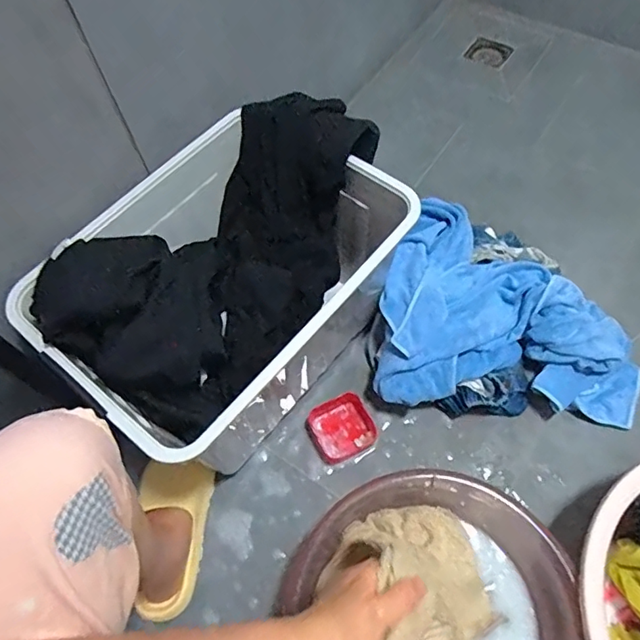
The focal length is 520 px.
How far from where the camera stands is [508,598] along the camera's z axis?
667mm

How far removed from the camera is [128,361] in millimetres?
594

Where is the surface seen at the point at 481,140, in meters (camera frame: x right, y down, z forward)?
(0.326, -0.362, 1.047)

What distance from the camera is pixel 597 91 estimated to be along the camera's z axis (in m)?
1.09

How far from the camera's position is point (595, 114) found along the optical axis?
41.96 inches

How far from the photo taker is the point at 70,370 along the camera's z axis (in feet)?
1.90

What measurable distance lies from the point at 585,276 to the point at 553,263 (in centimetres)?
9.1

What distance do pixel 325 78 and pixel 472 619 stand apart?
97.3 centimetres

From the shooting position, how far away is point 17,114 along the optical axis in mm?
492

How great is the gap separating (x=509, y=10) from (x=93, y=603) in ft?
4.40

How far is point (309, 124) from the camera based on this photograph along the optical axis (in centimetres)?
71.8

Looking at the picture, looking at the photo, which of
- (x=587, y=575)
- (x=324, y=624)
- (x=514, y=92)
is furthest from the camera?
(x=514, y=92)

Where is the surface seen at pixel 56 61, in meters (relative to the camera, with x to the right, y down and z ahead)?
(-0.241, -0.237, 0.474)

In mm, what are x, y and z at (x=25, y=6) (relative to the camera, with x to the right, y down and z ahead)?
(-222, -236, 390)

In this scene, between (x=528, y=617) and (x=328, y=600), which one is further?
(x=528, y=617)

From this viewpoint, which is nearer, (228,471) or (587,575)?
(587,575)

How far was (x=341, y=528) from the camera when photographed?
2.146 feet

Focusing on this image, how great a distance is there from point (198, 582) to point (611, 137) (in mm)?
1095

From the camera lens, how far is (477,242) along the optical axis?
898 millimetres

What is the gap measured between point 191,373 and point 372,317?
1.135 ft

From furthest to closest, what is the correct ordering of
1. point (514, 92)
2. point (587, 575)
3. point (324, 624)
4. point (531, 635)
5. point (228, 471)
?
point (514, 92), point (228, 471), point (531, 635), point (587, 575), point (324, 624)

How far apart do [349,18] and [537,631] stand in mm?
1073

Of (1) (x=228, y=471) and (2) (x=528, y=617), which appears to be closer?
(2) (x=528, y=617)
